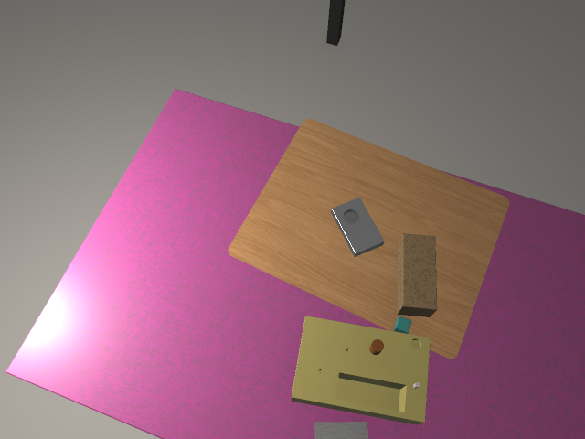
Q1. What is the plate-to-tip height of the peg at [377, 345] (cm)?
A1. About 2.8 centimetres.

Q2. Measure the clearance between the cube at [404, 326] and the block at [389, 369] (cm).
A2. About 1.1 centimetres.

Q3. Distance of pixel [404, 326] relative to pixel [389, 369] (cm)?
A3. About 9.3 centimetres.

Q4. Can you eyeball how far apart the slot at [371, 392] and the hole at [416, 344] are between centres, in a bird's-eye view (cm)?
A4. About 10.9 centimetres.

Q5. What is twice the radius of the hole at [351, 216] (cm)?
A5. About 3.1 centimetres.

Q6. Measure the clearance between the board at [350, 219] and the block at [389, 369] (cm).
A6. About 14.3 centimetres.

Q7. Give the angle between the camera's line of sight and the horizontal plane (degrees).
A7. About 64°.

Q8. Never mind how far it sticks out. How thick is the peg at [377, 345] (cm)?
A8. About 1.9 centimetres.

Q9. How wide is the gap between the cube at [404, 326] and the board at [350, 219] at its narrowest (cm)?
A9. About 13.7 centimetres.

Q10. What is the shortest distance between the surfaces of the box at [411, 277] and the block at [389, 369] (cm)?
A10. About 4.7 centimetres.

